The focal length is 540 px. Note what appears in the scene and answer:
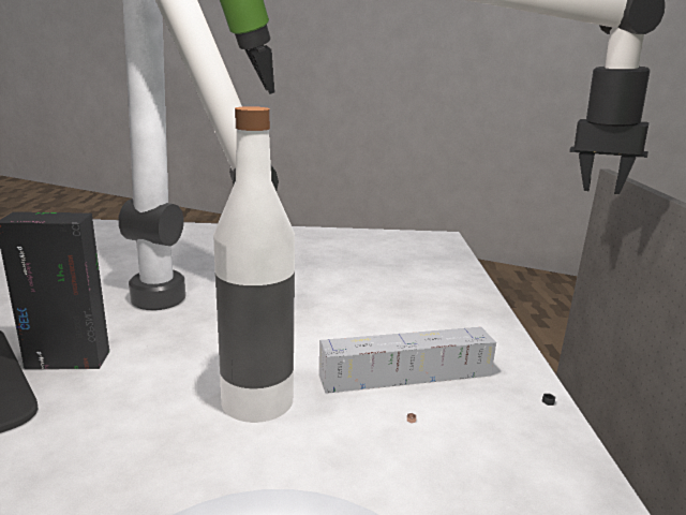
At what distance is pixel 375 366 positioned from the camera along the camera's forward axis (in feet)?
1.96

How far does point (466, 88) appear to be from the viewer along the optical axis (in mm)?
2580

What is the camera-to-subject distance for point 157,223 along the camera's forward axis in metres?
0.71

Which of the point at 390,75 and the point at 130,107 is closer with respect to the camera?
the point at 130,107

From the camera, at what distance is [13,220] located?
0.56 metres

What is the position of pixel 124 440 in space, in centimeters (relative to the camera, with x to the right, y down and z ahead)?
(-20.6, 17.2, 51.3)

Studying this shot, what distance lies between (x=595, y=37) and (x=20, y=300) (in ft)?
8.01

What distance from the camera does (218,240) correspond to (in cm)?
49.1

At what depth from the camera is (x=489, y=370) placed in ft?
2.09

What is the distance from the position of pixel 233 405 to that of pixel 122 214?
33.4 centimetres

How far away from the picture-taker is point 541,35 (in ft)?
7.84

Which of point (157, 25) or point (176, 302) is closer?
point (157, 25)

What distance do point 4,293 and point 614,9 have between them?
926 millimetres

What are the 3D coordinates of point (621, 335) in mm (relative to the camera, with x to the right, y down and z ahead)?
(521, 146, 1020)

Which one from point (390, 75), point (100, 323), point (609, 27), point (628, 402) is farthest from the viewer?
point (390, 75)

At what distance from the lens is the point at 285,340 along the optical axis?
1.741 feet

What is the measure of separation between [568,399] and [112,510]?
1.538 ft

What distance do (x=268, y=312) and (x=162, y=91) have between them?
1.191ft

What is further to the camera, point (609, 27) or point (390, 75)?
point (390, 75)

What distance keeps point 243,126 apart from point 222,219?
8.6cm

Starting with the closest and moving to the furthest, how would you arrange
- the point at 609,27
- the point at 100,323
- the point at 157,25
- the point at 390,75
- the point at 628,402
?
1. the point at 100,323
2. the point at 157,25
3. the point at 609,27
4. the point at 628,402
5. the point at 390,75

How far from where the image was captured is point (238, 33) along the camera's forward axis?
0.94 metres

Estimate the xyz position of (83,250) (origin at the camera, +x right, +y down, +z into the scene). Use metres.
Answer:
(-0.272, -0.007, 0.569)
